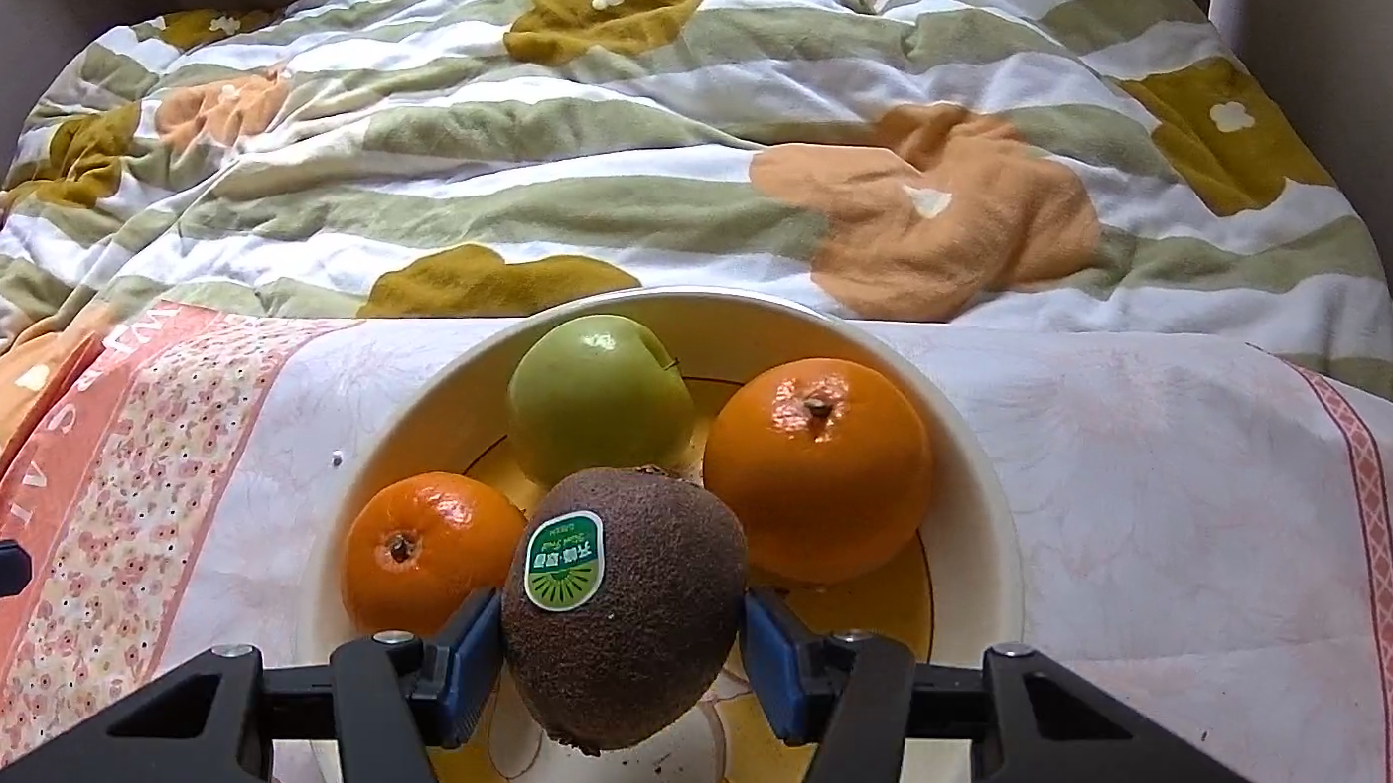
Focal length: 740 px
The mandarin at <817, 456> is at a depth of 7 in.
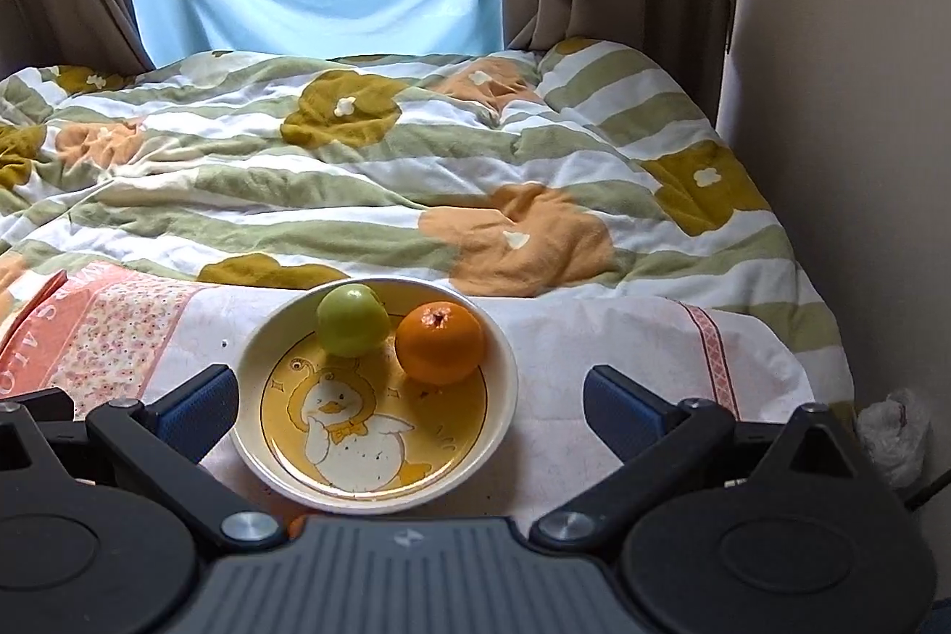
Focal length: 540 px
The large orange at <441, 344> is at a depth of 14 in.
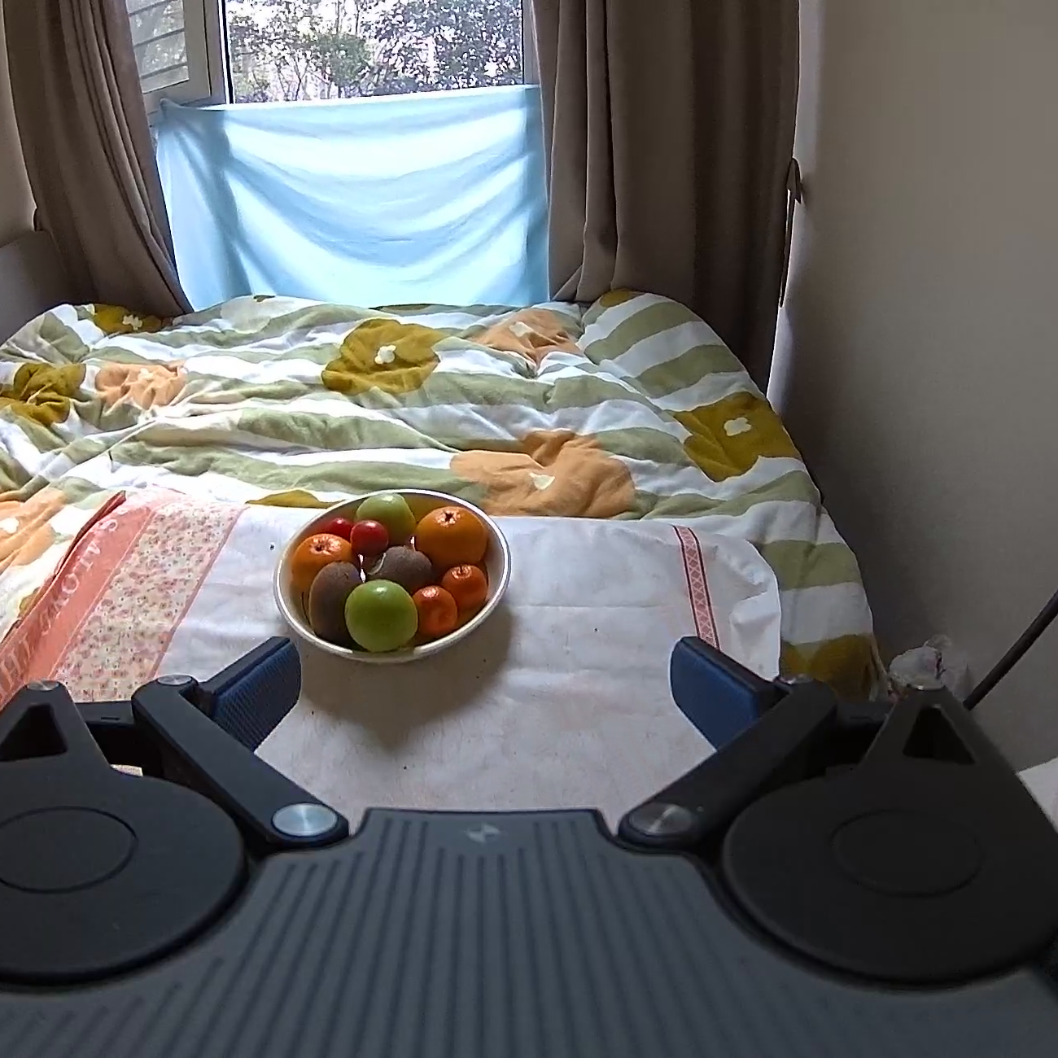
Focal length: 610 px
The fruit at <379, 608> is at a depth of 17 in.
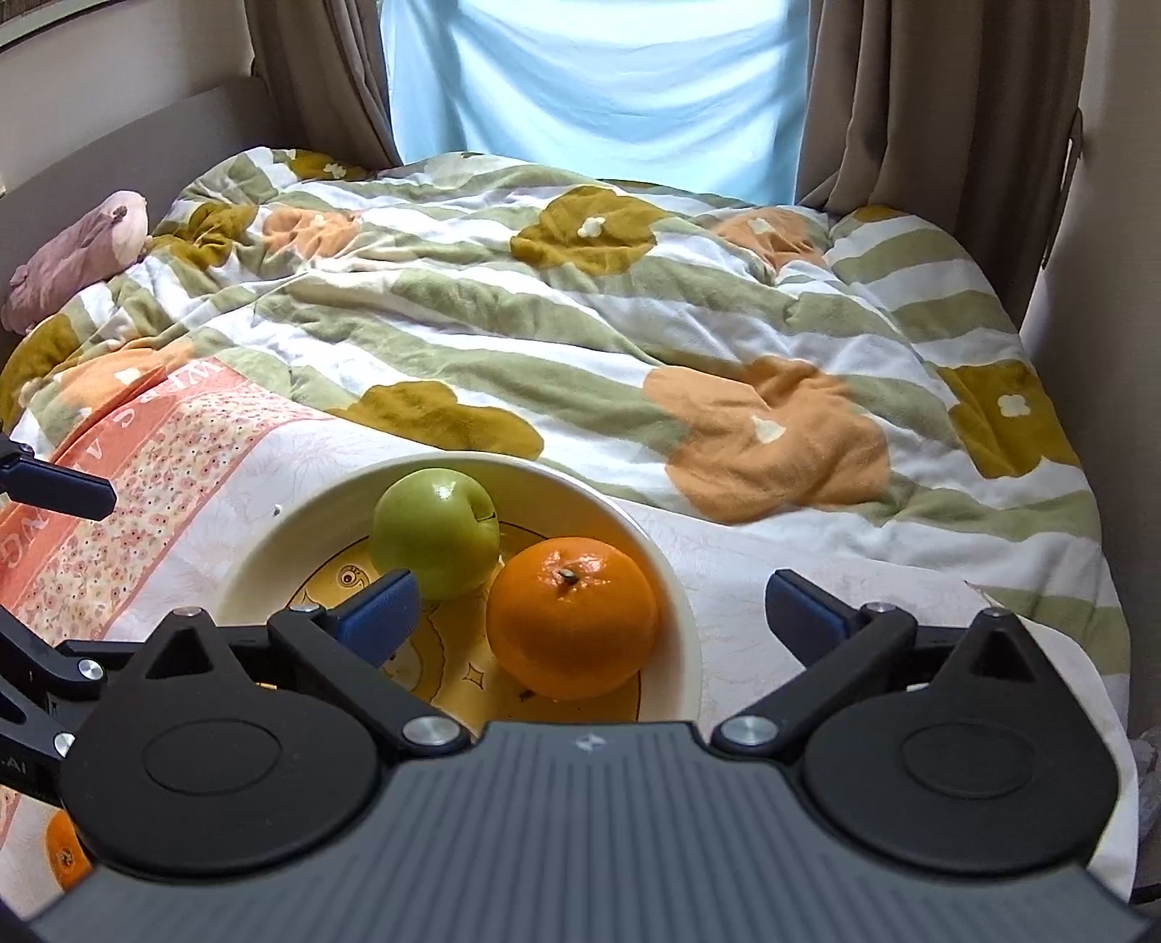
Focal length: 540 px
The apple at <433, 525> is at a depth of 8 in.
